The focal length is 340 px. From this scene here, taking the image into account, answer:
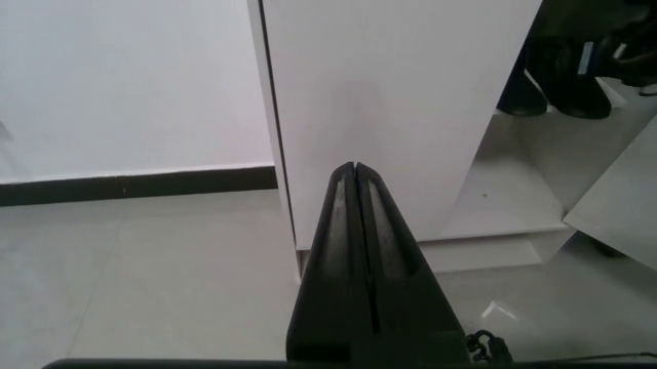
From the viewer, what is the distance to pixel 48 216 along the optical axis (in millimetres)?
793

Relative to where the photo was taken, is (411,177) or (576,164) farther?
(576,164)

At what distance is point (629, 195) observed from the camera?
0.519 m

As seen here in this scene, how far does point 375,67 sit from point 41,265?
2.691 feet

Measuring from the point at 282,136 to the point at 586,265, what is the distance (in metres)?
0.749

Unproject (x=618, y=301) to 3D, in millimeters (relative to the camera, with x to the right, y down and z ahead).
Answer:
(608, 235, 682)

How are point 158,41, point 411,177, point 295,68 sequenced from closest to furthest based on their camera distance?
point 295,68
point 411,177
point 158,41

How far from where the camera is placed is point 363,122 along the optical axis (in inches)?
15.57

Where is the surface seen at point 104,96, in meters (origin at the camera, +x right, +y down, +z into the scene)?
(-0.430, -0.180, 0.646)

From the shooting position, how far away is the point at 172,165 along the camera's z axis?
772mm

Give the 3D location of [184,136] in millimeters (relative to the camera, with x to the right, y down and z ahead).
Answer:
(-305, -113, 722)

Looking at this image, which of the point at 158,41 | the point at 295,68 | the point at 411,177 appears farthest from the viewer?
the point at 158,41

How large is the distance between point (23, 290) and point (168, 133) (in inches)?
17.36

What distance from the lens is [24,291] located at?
27.02 inches

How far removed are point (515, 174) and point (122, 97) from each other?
80.8 centimetres

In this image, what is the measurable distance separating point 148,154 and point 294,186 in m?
0.458

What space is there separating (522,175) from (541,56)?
9.51 inches

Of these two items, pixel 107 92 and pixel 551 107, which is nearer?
pixel 551 107

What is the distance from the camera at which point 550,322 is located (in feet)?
2.155

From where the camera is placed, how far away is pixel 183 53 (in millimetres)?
600

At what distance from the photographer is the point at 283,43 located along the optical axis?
31.8 cm

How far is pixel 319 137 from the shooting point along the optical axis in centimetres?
40.5

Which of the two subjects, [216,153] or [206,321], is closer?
[206,321]
